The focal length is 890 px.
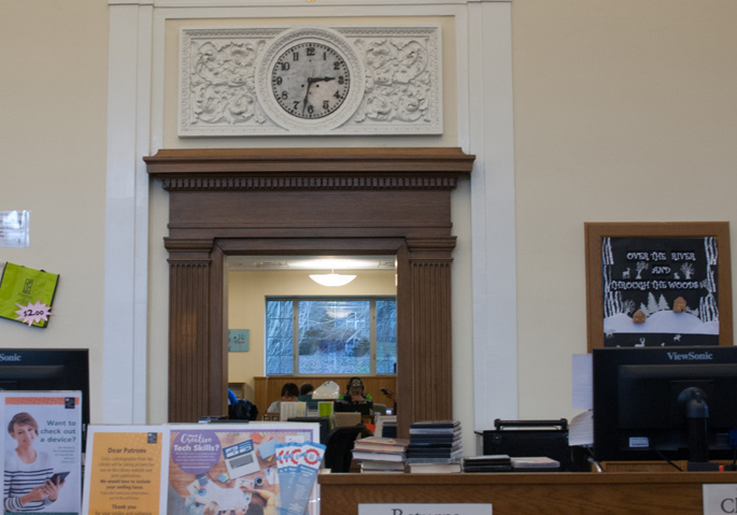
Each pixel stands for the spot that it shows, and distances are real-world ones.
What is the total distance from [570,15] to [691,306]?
177cm

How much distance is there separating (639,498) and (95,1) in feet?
13.4

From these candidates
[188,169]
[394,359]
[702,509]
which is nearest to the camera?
[702,509]

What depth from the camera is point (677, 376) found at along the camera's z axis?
2.84 metres

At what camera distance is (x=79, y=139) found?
500 cm

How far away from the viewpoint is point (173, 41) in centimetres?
510

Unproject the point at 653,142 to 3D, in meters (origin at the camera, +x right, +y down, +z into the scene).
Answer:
(1.60, -0.65, 5.07)

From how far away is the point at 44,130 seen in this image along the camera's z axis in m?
5.00

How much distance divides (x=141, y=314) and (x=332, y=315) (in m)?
6.39

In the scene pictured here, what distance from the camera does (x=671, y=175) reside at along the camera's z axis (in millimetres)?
5063

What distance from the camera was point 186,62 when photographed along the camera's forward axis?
507 cm

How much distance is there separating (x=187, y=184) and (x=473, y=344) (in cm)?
184

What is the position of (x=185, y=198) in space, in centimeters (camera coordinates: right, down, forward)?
(-104, -34, 499)

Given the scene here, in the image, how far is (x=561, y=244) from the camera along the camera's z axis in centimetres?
502

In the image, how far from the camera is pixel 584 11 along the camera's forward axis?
16.8 feet

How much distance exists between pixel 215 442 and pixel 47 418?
0.47 m

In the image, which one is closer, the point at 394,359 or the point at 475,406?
the point at 475,406

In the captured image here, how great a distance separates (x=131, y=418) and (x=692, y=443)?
3.14m

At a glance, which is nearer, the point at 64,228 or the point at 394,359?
the point at 64,228

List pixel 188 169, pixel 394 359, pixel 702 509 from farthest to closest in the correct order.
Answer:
pixel 394 359, pixel 188 169, pixel 702 509

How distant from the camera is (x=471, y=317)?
5.00 metres

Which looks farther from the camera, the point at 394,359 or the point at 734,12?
the point at 394,359

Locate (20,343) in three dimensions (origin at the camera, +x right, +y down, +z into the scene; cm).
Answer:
(-195, 48, 491)
